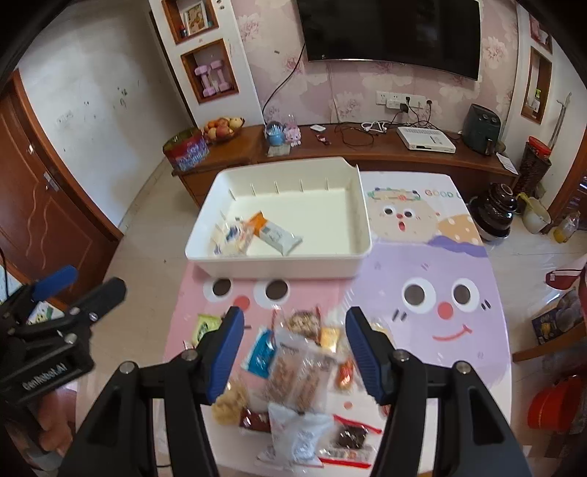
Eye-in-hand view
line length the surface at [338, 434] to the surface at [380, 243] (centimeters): 33.7
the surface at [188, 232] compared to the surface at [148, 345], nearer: surface at [148, 345]
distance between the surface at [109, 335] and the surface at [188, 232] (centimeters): 98.5
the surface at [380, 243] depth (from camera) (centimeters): 40.2
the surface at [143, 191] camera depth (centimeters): 185.1
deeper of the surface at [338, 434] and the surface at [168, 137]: surface at [168, 137]
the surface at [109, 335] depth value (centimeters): 109.2
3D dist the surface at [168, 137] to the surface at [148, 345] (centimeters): 227.1
